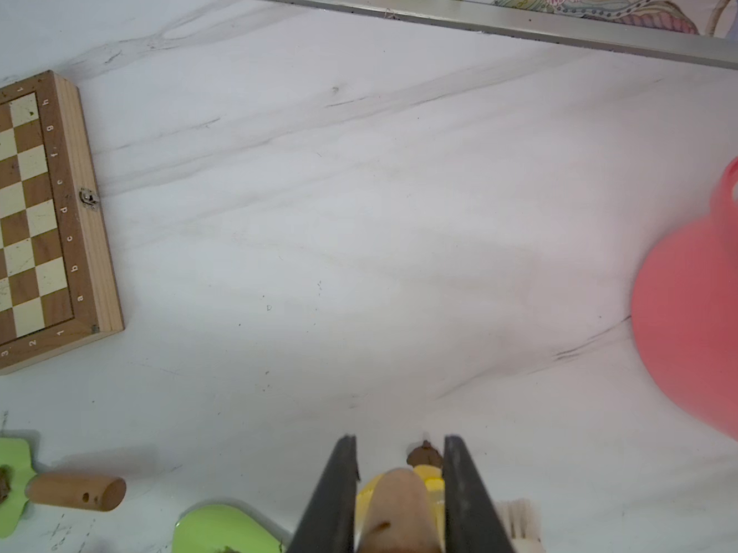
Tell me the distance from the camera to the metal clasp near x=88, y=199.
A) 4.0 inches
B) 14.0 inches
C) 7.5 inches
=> B
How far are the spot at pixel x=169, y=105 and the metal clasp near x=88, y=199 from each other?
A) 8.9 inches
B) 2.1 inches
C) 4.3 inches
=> C
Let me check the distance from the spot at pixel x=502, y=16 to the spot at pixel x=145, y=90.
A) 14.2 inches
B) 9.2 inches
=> A
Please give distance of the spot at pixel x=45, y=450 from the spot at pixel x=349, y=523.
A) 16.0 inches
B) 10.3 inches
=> A
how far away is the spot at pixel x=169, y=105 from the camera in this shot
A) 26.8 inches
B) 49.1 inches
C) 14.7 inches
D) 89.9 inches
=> C
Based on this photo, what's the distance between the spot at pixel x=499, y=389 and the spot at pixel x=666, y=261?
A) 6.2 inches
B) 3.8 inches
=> A
